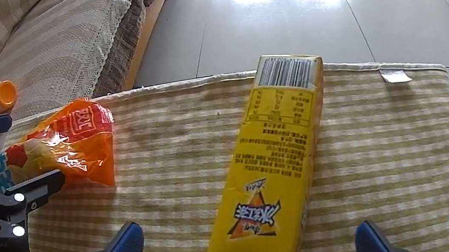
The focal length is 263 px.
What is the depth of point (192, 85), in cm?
22.2
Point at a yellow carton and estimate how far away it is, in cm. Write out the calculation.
Position in the image: (273, 180)
Edge pixels: (230, 167), (310, 187)
Size in the image = √((310 - 230)² + (187 - 167)²) = 82 px
True size ≈ 3.9 cm
Depth = focal length × true size / size in the image = 263 × 3.9 / 82 = 12.5 cm
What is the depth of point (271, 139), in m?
0.12
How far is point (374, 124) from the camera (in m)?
0.18
